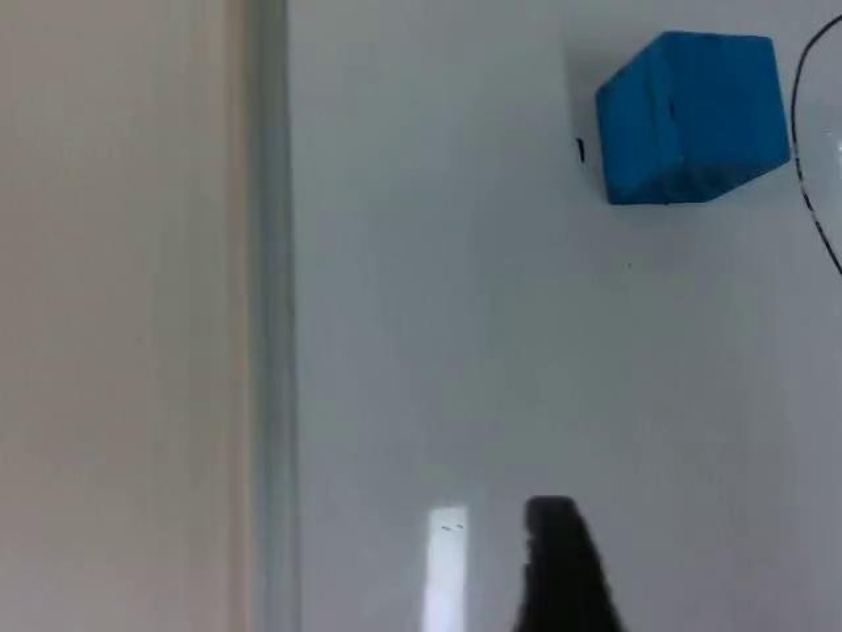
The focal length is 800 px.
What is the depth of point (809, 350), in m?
0.36
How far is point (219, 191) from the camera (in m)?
0.29
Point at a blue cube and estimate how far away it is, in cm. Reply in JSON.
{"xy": [691, 115], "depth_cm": 29.7}
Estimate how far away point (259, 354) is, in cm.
28.8
